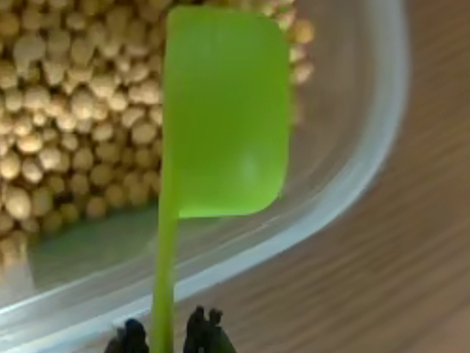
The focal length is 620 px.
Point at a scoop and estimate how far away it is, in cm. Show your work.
Location: (227, 93)
Endpoints: (161, 191), (276, 197)
Apparent span = √((276 - 161)² + (197 - 191)²) = 115 px
True span ≈ 2.2 cm
Distance from the camera = focal length × true span / apparent span = 620 × 2.2 / 115 = 11.9 cm
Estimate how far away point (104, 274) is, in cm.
13.7
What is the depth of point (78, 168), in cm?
15.0
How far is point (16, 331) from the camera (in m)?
0.131
